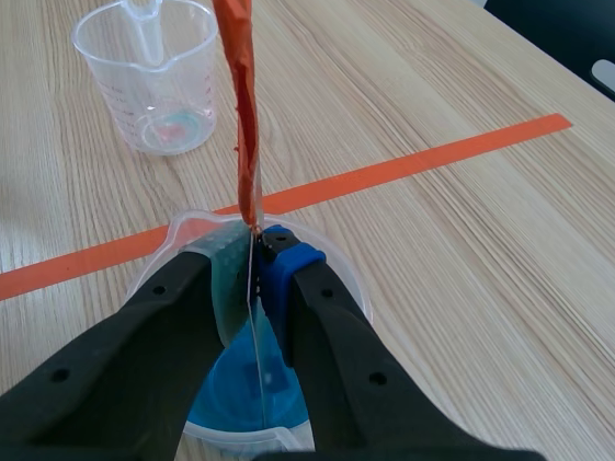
Q: depth of pixel x=225, y=162
[a] 84.2 centimetres [b] 52.9 centimetres [c] 20.8 centimetres [d] 33.2 centimetres
A: d
Q: depth from camera for pixel x=61, y=116
[a] 75.8 centimetres [b] 35.5 centimetres
A: b
Q: which one is more distant pixel x=405, y=134 or pixel x=286, y=2
[a] pixel x=405, y=134 [b] pixel x=286, y=2
A: b
Q: What's the camera depth reading for pixel x=292, y=92?
[a] 13.9 centimetres [b] 23.2 centimetres [c] 38.8 centimetres [d] 64.7 centimetres
A: c
Q: Give me the range from the camera to pixel x=407, y=123.
[a] 75.6 centimetres [b] 37.0 centimetres
A: b
Q: How much is the distance from pixel x=407, y=123 to pixel x=286, y=2?
[a] 49.8 centimetres [b] 23.4 centimetres
A: b
Q: How far is pixel x=73, y=419 from where the picture was taken?
[a] 1.7 centimetres [b] 3.8 centimetres [c] 5.7 centimetres [d] 2.5 centimetres
A: c
